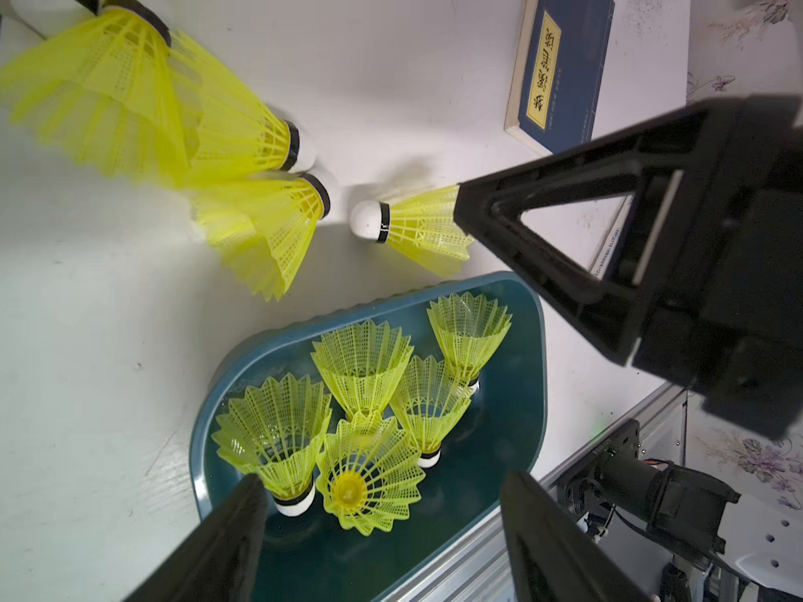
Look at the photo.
Does the end effector need a leftward or rightward shift to align with the shuttlecock at (369,477)?
=> Left.
Does the end effector need a leftward or rightward shift to align with the navy book?
=> Right.
Please estimate how far the navy book lies ahead of the gripper tips along its pointing axis. Give it in inches. Round it.
=> 13 inches.
